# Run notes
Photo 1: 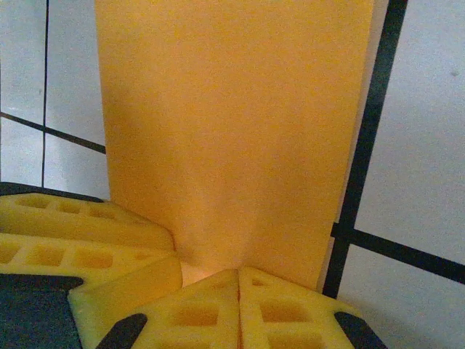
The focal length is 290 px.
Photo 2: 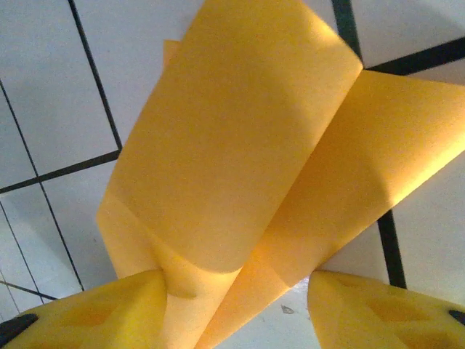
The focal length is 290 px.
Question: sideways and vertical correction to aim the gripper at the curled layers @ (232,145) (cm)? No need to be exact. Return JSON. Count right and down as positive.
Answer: {"right_cm": 0, "down_cm": -5}

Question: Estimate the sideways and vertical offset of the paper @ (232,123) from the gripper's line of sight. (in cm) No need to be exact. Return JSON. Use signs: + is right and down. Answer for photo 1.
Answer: {"right_cm": 0, "down_cm": -5}

